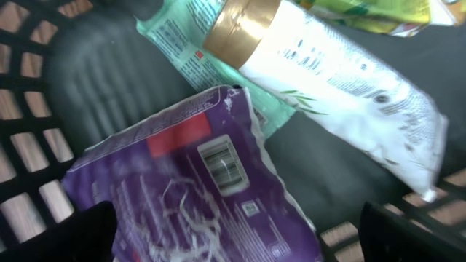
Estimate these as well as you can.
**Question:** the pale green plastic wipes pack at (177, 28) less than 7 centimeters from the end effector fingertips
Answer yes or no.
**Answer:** No.

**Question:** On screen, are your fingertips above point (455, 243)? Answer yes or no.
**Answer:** Yes.

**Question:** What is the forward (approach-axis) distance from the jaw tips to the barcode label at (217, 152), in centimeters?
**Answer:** 4.3

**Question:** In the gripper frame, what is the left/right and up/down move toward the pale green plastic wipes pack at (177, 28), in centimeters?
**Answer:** 4.1 to the left, 6.4 up

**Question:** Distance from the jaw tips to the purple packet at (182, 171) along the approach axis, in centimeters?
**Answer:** 3.9

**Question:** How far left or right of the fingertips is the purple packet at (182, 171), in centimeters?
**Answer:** 2.8 to the left

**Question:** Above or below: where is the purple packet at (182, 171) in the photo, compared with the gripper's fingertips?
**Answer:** Above.

